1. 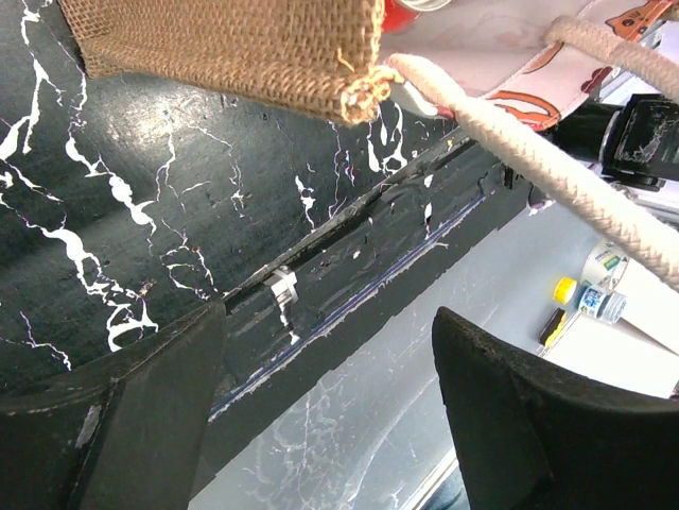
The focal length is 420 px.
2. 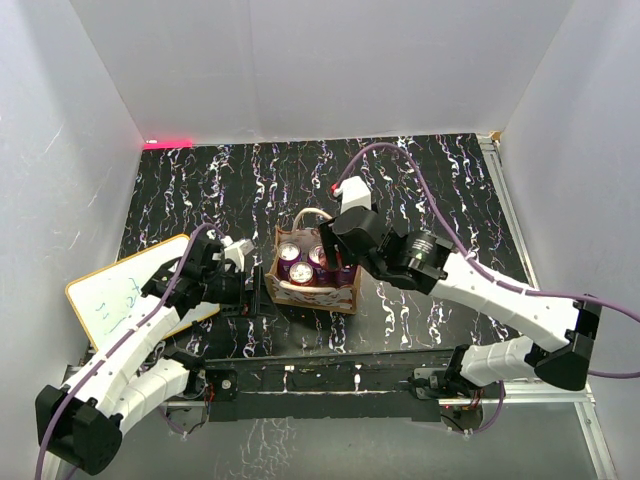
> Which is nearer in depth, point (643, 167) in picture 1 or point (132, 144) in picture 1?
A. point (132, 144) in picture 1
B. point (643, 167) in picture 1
A
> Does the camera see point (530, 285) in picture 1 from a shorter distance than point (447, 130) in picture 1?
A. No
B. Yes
A
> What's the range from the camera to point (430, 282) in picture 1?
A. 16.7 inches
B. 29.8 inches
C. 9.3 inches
A
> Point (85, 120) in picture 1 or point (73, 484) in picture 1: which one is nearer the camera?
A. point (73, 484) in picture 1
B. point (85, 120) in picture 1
A
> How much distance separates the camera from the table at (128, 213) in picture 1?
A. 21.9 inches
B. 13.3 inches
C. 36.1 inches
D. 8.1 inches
D
